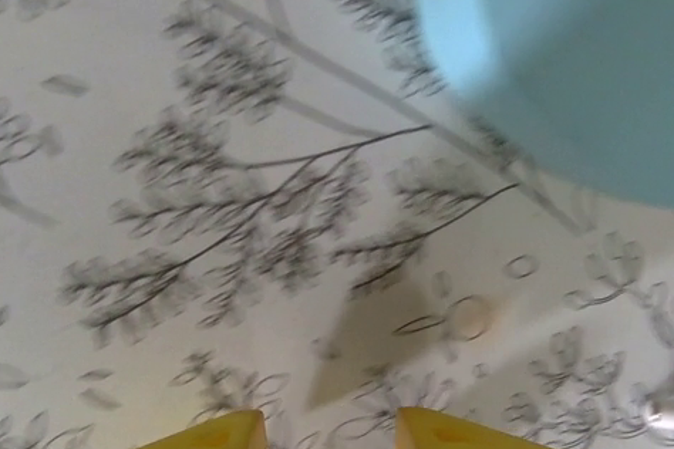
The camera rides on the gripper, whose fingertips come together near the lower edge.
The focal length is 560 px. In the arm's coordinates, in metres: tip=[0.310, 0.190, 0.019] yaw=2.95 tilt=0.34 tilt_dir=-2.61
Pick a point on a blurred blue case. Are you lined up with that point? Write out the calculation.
Blurred blue case: at (606, 27)
Spot straight below the gripper: (321, 415)
Error right in the image ≈ 0.032 m
Error up in the image ≈ 0.063 m
Image right, in the arm's axes = (cos(yaw), sin(yaw)) = (cos(2.95), sin(2.95)) = (-0.982, 0.190)
Image up, in the arm's axes = (-sin(yaw), cos(yaw)) = (-0.190, -0.982)
Move = error right × image right + error up × image up = 0.032 × (-0.982, 0.190) + 0.063 × (-0.190, -0.982) = (-0.043, -0.056) m
New position = tip + move = (0.310, 0.190) + (-0.043, -0.056) = (0.267, 0.134) m
Distance to move = √((-0.043)² + (-0.056)²) = 0.071 m
Lined up (within 0.02 m)? 0.071 ≥ 0.02, so no
